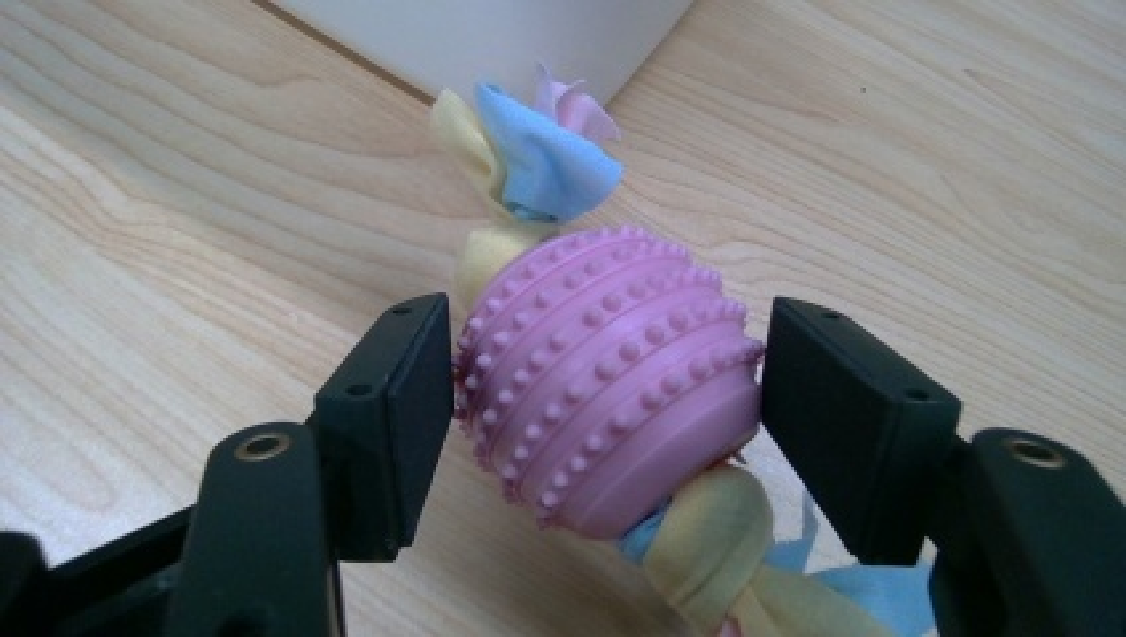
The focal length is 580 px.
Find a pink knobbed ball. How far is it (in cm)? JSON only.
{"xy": [606, 356], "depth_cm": 8.8}
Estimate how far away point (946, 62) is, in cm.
23.8
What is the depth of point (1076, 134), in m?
0.231
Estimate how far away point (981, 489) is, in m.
0.063
